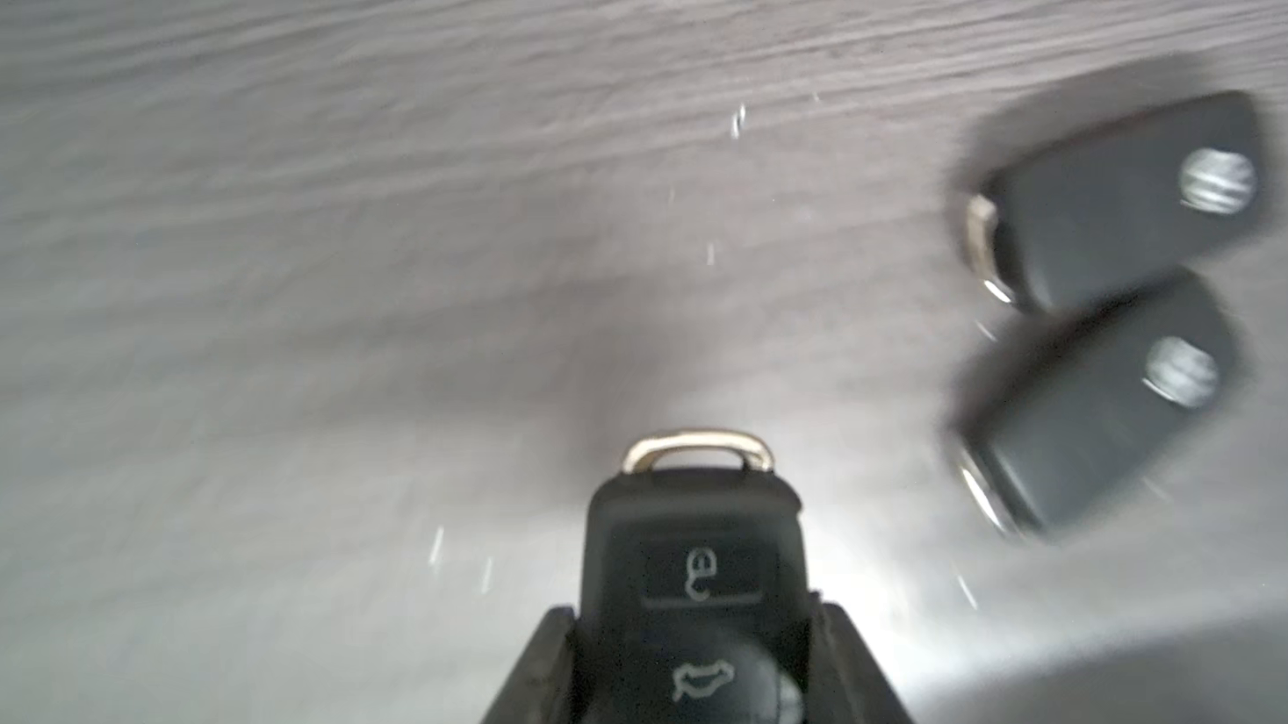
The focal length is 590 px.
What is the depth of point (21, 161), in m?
0.115
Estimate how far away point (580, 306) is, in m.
0.130
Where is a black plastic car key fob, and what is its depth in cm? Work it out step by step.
Pixel: (694, 582)
Endpoints: (577, 640), (808, 637)
Apparent size = sqrt((808 - 577)^2 + (640 - 637)^2) = 231 px
Physical size: about 3.1 cm
Depth = focal length * physical size / apparent size = 590 * 3.1 / 231 = 7.9 cm
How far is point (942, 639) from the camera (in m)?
0.151
